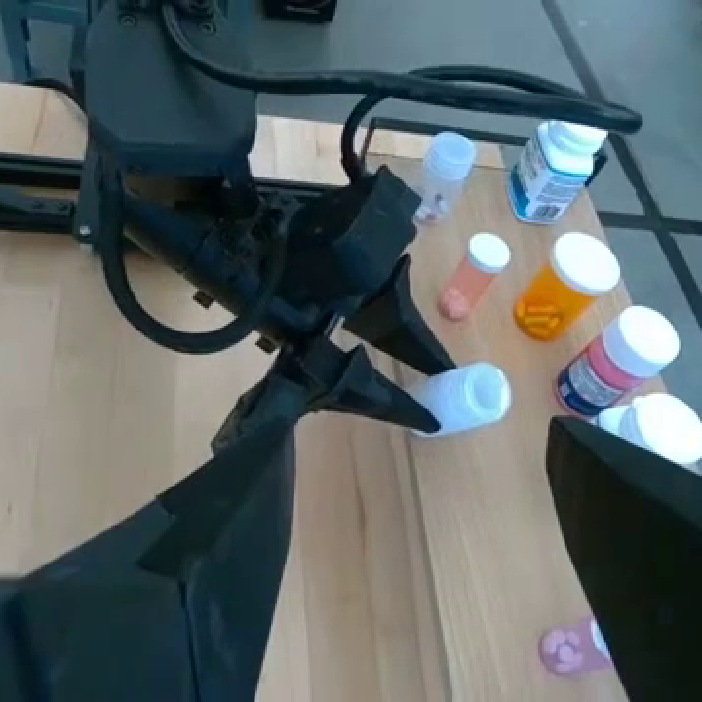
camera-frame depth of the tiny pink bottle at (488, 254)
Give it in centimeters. The tiny pink bottle at (488, 254) sits about 37.8 cm away.
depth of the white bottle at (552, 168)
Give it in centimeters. The white bottle at (552, 168) sits about 44.6 cm away.
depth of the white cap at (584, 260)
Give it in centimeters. The white cap at (584, 260) sits about 39.1 cm away.
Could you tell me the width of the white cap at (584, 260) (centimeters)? Maybe 4.5 cm.
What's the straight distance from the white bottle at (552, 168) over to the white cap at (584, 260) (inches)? It comes to 3.6 in.
